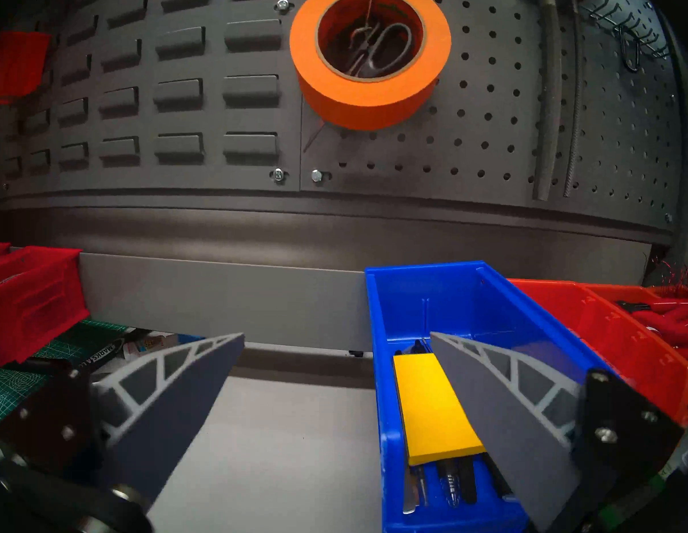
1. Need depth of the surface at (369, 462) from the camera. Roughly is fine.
9 in.
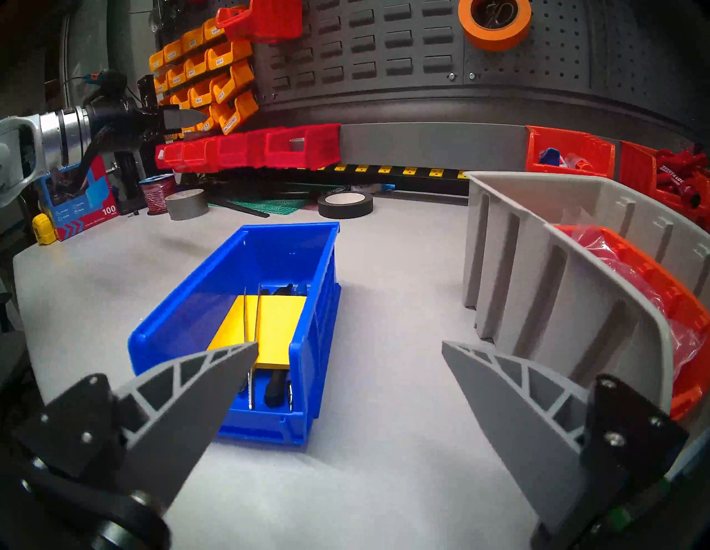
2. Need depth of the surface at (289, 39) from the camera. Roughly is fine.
21 in.
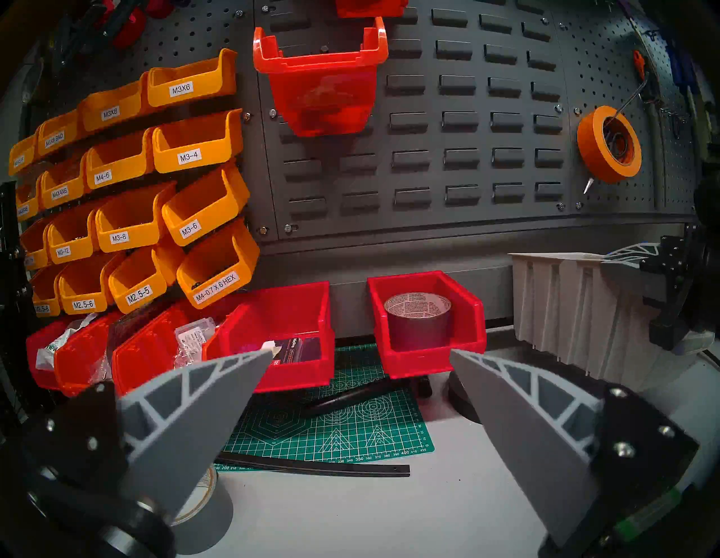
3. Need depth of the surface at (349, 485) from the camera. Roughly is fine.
10 in.
